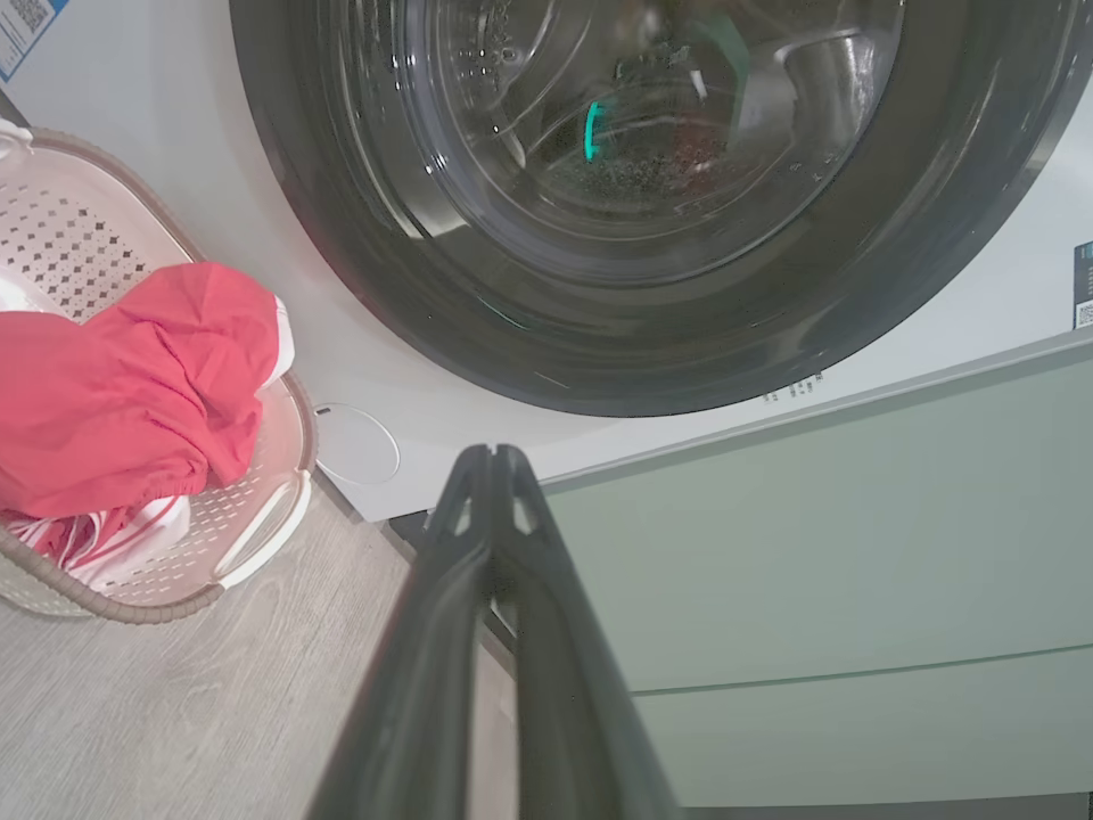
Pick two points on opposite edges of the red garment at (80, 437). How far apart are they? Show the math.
Real size ~ 14.0 cm
Endpoints: (56, 316), (96, 511)
Size in the image = sqrt((96 - 56)**2 + (511 - 316)**2) = 199 px
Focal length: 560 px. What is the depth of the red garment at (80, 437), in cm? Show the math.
Depth = focal length * real size / size in the image = 560 * 14.0 / 199 = 39.4 cm
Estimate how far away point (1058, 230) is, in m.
0.358
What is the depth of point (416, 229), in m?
0.423
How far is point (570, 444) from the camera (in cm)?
55.5
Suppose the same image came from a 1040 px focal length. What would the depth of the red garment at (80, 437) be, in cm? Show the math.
Depth = focal length * real size / size in the image = 1040 * 14.0 / 199 = 73.2 cm
